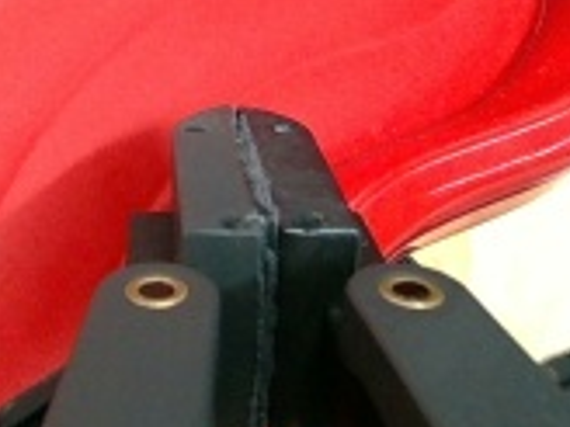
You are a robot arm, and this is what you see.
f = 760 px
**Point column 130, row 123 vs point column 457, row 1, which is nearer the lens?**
point column 130, row 123

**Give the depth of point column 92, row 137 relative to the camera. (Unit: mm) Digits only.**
104

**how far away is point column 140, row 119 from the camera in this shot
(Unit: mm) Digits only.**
105

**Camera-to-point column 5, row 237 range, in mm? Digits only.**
95

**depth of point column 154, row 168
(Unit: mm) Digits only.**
100

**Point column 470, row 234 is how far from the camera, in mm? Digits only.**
546

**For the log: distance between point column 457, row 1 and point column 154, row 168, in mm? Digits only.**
89

